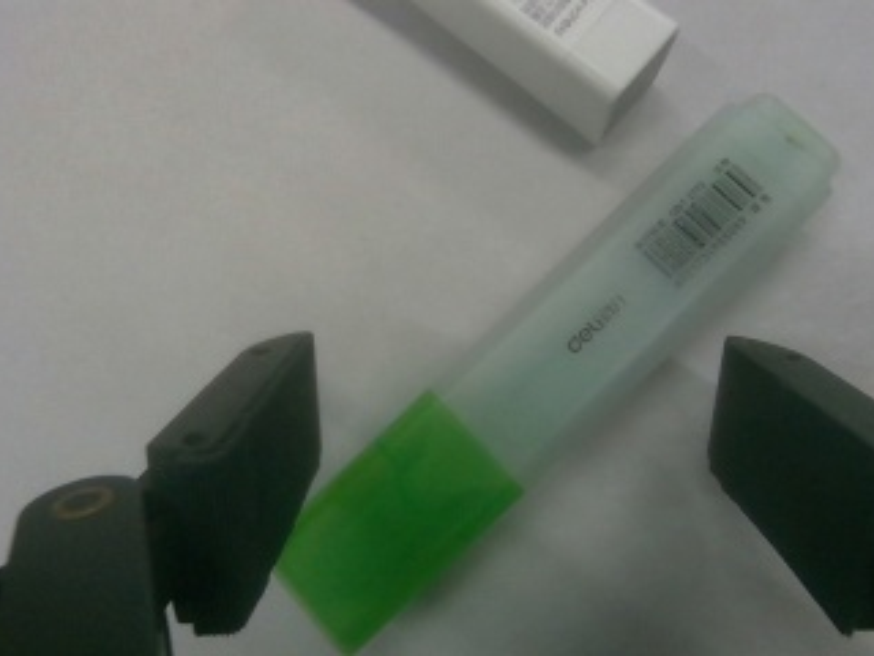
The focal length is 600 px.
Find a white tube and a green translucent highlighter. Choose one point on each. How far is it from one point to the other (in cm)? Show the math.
White tube: at (566, 47), depth ≈ 10.2 cm
Green translucent highlighter: at (566, 356), depth ≈ 9.8 cm
Difference in the image plane ≈ 5.3 cm
Depth difference = 10.2 - 9.8 = 0.4 cm
Total distance = √(difference in the image plane² + depth difference²) = √(5.3² + 0.4²) = 5.3 cm
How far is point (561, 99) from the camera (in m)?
0.113
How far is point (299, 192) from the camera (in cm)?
12.4
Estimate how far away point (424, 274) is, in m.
0.119
